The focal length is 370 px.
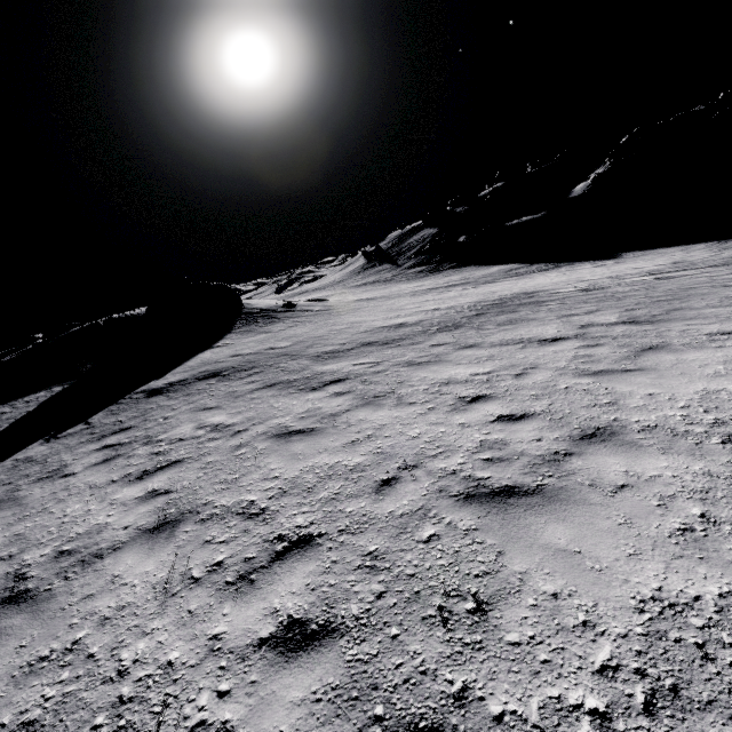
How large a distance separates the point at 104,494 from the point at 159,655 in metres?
4.28

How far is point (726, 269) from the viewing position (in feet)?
52.8

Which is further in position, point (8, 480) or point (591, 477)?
point (8, 480)

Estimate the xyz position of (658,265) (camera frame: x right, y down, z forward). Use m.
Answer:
(17.25, -5.91, 21.61)

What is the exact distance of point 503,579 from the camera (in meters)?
3.03

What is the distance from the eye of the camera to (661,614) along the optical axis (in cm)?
251

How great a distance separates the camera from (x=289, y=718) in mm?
2432

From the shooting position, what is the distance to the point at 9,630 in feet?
12.5

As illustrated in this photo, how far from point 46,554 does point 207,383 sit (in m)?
7.95

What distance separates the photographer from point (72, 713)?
281 centimetres

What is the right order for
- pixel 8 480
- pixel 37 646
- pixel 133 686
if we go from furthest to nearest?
pixel 8 480, pixel 37 646, pixel 133 686

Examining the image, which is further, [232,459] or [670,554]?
[232,459]

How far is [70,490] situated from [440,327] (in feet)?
37.6

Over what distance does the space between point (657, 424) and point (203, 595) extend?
5.68m

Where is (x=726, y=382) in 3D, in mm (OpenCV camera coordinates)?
(5361, 246, 5438)

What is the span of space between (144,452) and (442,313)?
1290 centimetres

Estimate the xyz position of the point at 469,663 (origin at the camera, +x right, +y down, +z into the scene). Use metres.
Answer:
(0.71, 2.03, 2.49)

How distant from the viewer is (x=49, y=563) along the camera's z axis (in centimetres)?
480

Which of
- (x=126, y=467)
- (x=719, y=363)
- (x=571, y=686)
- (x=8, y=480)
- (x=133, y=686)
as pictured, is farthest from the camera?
(x=8, y=480)

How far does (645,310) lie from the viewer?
10.7 m

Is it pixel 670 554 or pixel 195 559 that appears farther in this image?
pixel 195 559

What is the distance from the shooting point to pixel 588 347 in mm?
8312

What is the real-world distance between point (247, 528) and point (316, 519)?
0.89 metres
